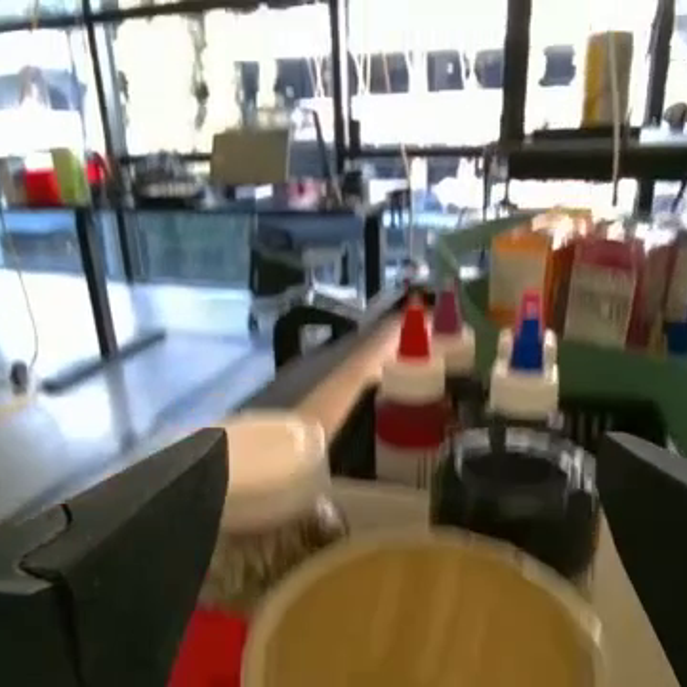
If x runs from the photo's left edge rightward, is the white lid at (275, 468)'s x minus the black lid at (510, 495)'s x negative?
Yes.
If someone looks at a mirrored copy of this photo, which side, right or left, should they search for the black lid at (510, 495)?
Left.
